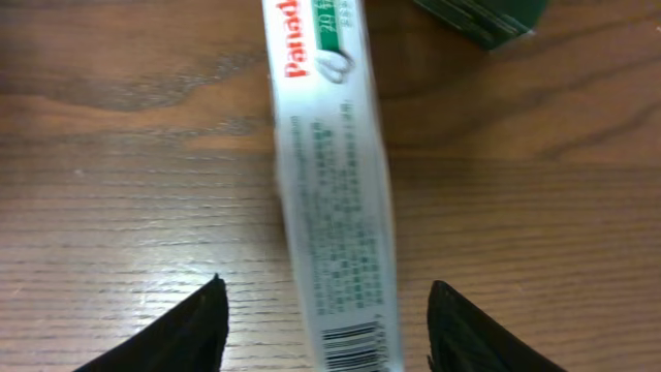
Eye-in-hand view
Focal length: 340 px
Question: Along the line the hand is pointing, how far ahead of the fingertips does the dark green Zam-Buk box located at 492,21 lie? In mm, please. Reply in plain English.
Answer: Only counting the approach direction, the dark green Zam-Buk box located at 492,21 is forward of the fingertip plane by 56 mm.

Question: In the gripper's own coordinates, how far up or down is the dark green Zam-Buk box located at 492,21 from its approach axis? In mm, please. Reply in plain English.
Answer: The TCP, moving up or down in the gripper's frame to center on the dark green Zam-Buk box located at 492,21, needs to go 75 mm up.

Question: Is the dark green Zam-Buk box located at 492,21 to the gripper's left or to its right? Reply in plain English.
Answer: The dark green Zam-Buk box located at 492,21 is positioned to the gripper's right.

